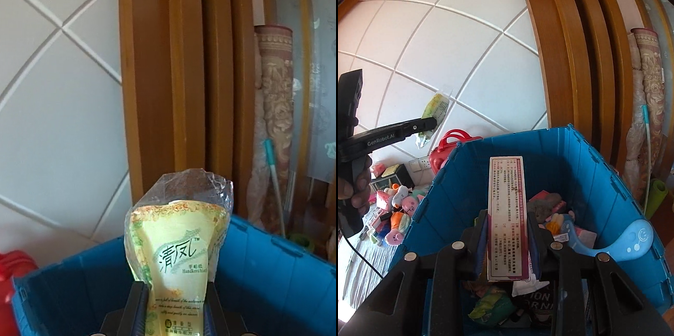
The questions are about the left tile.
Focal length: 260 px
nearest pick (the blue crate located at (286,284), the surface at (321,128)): The blue crate located at (286,284)
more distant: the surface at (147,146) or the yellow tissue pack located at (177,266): The surface at (147,146)
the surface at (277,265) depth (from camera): 40.2 cm
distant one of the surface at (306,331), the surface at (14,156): The surface at (14,156)
